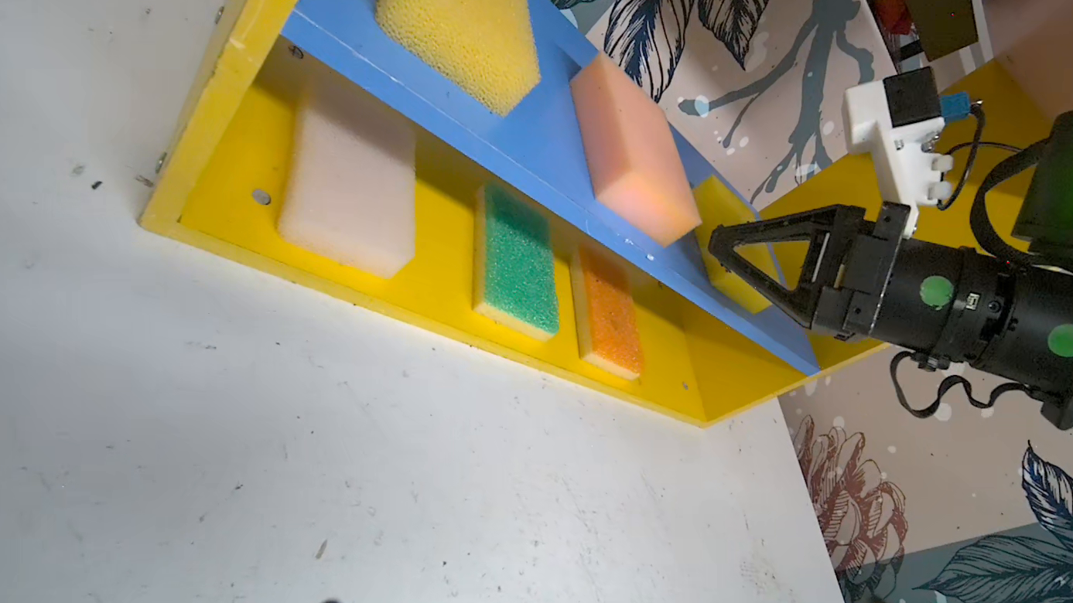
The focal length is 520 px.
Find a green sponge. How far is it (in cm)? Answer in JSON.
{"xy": [516, 259], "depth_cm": 41.3}
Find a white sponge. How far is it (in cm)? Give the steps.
Position in the image: (350, 182)
Opposite edges: (291, 164), (414, 185)
Span in the image = sqrt((414 - 291)^2 + (185 - 164)^2) = 125 px
Real span ≈ 7.3 cm
Depth = focal length * real span / span in the image = 520 * 7.3 / 125 = 30.4 cm
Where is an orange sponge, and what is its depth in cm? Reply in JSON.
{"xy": [639, 182], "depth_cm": 29.7}
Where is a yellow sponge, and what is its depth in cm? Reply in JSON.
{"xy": [454, 4], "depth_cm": 22.2}
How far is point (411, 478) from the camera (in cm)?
30.0
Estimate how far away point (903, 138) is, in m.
0.294
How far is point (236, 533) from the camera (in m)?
0.228
